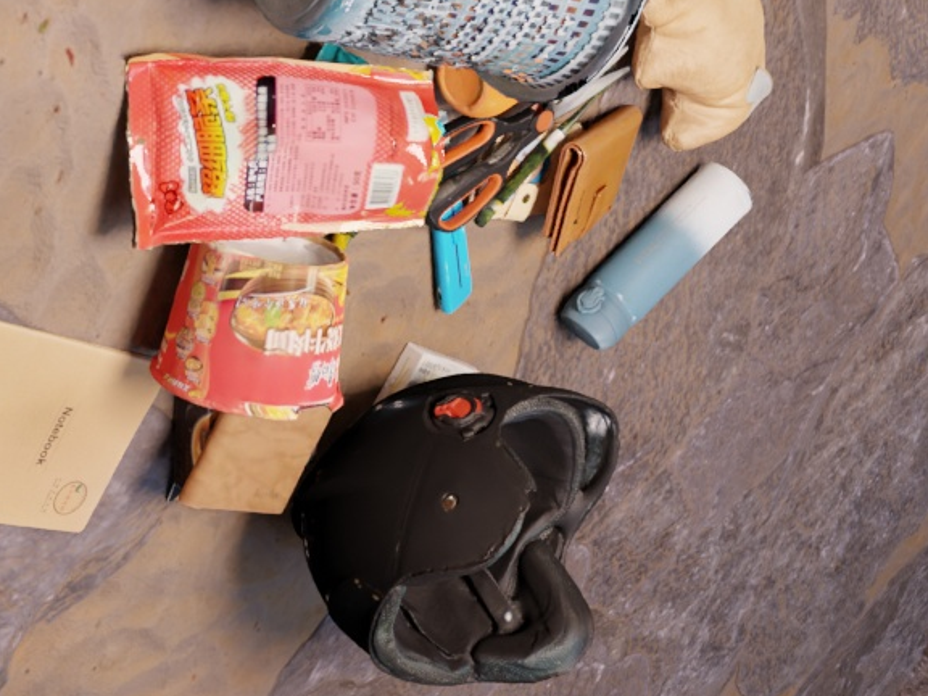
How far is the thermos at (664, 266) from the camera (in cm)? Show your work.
Edges: (576, 337), (737, 175)
Real size across the view ≈ 21.9 cm
Apparent size = √((737 - 576)² + (337 - 175)²) = 228 px
Focal length ≈ 1480 px
Distance from the camera = focal length × real size / apparent size = 1480 × 21.9 / 228 = 142.2 cm
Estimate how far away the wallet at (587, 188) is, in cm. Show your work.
Edges: (608, 112), (558, 254)
Real size across the view ≈ 13.1 cm
Apparent size = √((608 - 558)² + (254 - 112)²) = 151 px
Distance from the camera = focal length × real size / apparent size = 1480 × 13.1 / 151 = 128.4 cm
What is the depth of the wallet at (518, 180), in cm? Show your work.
Edges: (574, 122), (482, 226)
Real size across the view ≈ 11.7 cm
Apparent size = √((574 - 482)² + (226 - 122)²) = 139 px
Distance from the camera = focal length × real size / apparent size = 1480 × 11.7 / 139 = 124.6 cm
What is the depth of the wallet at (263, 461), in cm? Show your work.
Edges: (177, 501), (331, 411)
Real size across the view ≈ 13.4 cm
Apparent size = √((331 - 177)² + (501 - 411)²) = 178 px
Distance from the camera = focal length × real size / apparent size = 1480 × 13.4 / 178 = 111.4 cm
